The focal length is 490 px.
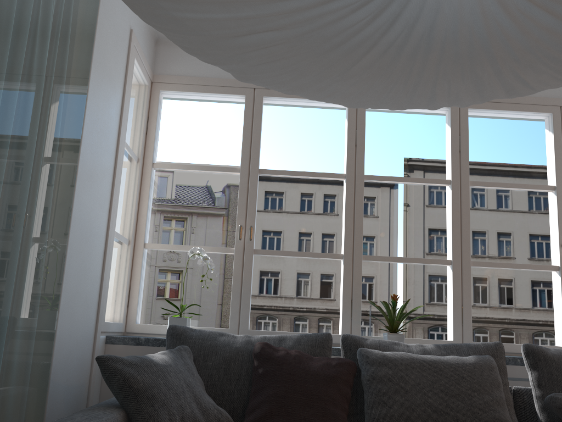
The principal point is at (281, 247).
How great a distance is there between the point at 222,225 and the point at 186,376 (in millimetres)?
59065

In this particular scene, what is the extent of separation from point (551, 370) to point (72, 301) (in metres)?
2.27

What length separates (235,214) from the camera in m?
60.5

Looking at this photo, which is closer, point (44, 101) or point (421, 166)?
point (44, 101)

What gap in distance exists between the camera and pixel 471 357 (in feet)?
7.46

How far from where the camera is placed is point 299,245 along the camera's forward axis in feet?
195

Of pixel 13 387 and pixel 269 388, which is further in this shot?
pixel 269 388

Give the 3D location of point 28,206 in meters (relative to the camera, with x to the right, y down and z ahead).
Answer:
(-0.90, -0.15, 1.74)

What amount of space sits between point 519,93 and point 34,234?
1.65 meters

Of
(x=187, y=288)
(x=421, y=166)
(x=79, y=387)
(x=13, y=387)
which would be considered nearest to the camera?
(x=13, y=387)

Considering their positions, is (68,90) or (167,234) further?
(167,234)

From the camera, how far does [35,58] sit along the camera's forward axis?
1.73 m

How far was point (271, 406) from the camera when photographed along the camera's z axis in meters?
2.05

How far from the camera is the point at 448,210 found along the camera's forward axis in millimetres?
33831

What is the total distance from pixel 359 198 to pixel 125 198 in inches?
1195

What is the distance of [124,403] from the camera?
184 centimetres

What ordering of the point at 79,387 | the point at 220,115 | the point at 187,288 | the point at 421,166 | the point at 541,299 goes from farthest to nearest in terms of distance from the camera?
the point at 187,288 > the point at 421,166 > the point at 541,299 > the point at 220,115 > the point at 79,387

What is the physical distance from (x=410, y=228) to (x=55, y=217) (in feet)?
176

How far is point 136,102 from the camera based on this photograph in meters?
30.3

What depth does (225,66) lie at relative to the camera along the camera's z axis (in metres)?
1.20

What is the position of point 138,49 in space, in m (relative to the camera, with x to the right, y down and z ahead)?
(-0.85, -1.18, 2.89)

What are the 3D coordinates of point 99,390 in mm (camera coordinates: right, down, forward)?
(-964, 759, 2570)

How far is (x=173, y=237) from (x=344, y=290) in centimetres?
5978
